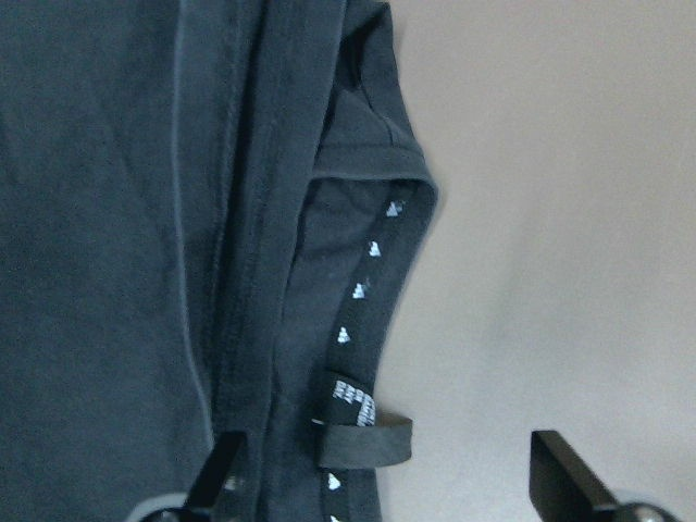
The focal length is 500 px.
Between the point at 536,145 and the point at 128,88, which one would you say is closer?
the point at 128,88

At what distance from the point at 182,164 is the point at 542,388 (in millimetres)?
197

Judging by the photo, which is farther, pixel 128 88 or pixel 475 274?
pixel 475 274

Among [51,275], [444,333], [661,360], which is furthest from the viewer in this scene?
[661,360]

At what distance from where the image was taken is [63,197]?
20.4 cm

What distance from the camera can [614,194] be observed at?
0.266 metres

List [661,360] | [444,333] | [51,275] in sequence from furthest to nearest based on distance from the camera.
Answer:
[661,360]
[444,333]
[51,275]

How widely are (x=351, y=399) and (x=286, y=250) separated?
70 mm

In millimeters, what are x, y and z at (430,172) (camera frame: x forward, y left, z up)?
(250, -40, 43)

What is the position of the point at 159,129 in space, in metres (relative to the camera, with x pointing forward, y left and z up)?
(0.212, 0.080, 0.055)

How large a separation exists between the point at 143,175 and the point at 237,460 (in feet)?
0.436

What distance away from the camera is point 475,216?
0.826 feet

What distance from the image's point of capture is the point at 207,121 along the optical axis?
0.702 ft

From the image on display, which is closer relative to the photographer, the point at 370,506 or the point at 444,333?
the point at 370,506

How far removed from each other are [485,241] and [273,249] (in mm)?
107

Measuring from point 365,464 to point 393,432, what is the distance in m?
0.018

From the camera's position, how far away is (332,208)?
0.232 m

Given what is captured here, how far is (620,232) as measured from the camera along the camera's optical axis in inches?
10.38

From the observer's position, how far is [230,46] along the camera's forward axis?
213mm

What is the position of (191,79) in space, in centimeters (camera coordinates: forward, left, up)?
(21.2, 6.6, 7.6)

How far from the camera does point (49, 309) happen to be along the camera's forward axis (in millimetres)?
199

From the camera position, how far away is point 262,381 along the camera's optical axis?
0.689 ft

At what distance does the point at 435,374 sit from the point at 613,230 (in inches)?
4.87
